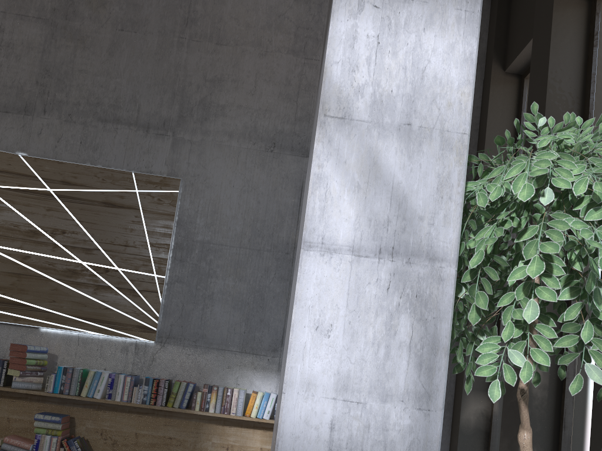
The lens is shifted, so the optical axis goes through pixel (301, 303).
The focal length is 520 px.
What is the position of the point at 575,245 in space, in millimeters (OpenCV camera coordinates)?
(707, -148, 1329)

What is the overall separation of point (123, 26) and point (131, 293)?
8.42ft

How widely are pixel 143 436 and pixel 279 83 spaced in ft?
11.5

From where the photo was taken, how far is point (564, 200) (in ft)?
4.97

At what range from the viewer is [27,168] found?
4.65m

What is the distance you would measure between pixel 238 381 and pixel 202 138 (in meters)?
2.28

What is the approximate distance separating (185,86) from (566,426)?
14.1 feet

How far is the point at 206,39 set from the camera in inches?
194

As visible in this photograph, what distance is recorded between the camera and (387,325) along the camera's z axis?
1301 mm

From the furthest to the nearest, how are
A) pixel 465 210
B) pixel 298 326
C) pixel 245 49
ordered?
pixel 245 49
pixel 465 210
pixel 298 326

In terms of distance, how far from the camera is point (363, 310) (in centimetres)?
130

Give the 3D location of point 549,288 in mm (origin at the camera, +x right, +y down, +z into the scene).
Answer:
(610, -37, 1266)

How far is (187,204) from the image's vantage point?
15.6 ft

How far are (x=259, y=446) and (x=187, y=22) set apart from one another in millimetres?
4035

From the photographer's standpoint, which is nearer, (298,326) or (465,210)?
(298,326)

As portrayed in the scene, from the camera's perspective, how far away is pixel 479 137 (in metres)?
4.96

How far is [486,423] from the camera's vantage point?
453cm

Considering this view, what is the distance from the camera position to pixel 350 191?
4.37 ft

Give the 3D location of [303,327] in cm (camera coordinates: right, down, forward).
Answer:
(1, 6, 129)

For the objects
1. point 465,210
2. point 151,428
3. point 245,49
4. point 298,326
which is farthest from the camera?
point 245,49

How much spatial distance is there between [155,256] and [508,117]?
3.53 m

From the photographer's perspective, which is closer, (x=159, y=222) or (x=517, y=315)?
(x=517, y=315)

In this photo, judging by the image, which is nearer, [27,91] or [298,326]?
[298,326]
